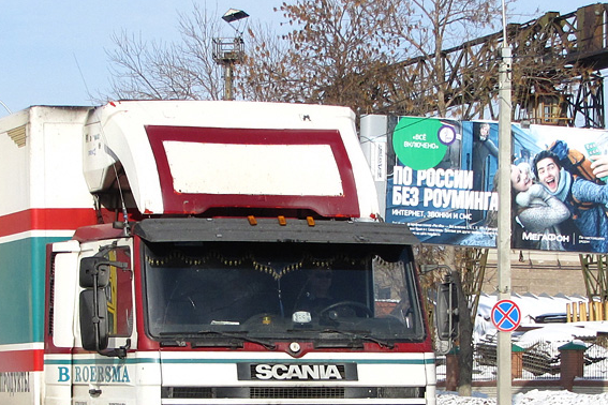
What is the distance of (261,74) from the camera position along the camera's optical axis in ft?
144

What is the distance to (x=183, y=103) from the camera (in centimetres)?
1043

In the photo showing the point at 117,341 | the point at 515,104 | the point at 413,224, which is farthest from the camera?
the point at 515,104

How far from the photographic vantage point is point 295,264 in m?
9.62

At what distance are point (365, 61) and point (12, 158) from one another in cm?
3331

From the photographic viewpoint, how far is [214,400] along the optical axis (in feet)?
29.9

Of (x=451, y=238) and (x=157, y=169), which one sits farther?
(x=451, y=238)

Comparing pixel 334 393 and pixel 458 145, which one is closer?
pixel 334 393

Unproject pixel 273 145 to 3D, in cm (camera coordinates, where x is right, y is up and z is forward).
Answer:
(-21, 41, 1024)

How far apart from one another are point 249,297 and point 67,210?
1919 millimetres

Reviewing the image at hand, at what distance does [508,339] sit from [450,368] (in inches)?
822

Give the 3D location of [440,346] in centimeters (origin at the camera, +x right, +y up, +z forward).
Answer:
(96, -102, 1016)

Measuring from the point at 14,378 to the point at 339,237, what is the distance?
2.89 metres

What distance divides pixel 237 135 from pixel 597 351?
46062 millimetres

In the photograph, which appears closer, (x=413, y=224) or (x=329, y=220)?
(x=329, y=220)

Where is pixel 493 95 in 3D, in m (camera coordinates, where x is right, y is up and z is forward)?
(5.77, 3.23, 44.24)

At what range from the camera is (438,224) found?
3930 centimetres

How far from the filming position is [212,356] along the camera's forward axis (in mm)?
9189

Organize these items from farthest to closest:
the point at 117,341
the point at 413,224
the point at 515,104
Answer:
the point at 515,104 > the point at 413,224 > the point at 117,341

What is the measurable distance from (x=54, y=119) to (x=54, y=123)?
0.03 metres

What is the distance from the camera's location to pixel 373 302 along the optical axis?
9.77 m

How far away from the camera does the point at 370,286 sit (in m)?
9.80

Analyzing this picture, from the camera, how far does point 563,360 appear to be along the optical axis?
4179cm
